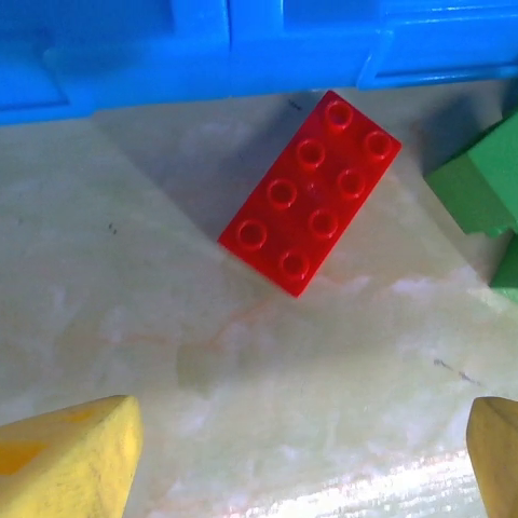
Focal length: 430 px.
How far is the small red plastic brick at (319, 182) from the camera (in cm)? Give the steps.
Actual span ~ 6.2 cm
Endpoints: (256, 269), (367, 119)
Span in pixels = sqrt((367 - 256)**2 + (269 - 119)**2) = 187 px
Distance = focal length * actual span / span in pixels = 430 * 6.2 / 187 = 14.3 cm
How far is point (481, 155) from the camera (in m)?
0.134
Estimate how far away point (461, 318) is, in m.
0.163
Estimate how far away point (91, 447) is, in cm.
7.4
